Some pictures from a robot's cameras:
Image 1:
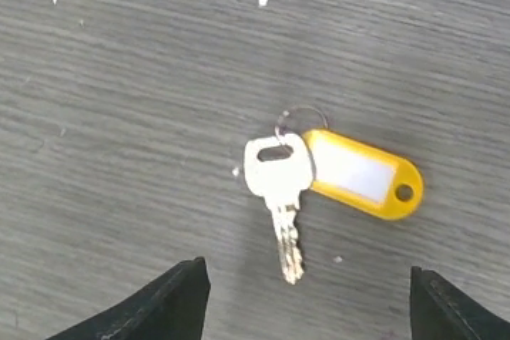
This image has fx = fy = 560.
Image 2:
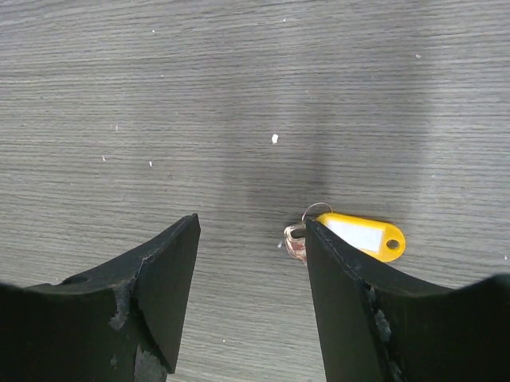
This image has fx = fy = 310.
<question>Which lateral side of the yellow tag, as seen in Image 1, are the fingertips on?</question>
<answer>Left</answer>
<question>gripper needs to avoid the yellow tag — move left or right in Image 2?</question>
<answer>Left</answer>
